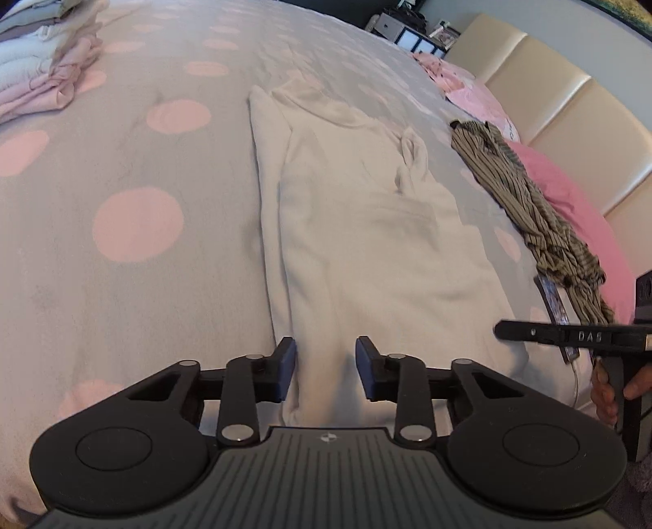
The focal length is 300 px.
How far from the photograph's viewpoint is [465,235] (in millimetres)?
302

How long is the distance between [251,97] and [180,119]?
9.5 centimetres

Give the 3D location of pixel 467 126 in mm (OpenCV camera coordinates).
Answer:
(334, -350, 614)

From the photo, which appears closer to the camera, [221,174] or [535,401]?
[535,401]

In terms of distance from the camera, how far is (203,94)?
306 mm

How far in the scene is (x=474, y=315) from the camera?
239 millimetres

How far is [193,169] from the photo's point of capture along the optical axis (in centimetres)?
23.8

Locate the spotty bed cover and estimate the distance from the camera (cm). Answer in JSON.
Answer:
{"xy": [135, 244], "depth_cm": 18.2}

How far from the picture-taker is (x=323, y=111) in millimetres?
374

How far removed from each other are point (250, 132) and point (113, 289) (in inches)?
8.72

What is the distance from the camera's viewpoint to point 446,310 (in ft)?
0.736

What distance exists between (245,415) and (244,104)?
36.6 cm

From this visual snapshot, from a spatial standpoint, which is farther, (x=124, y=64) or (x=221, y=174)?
(x=124, y=64)

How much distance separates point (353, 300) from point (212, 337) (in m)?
0.090

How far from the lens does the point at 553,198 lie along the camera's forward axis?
26.09 inches

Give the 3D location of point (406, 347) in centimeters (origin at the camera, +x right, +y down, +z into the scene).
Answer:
(5.1, 4.8, 18.8)

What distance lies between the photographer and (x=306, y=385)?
147mm
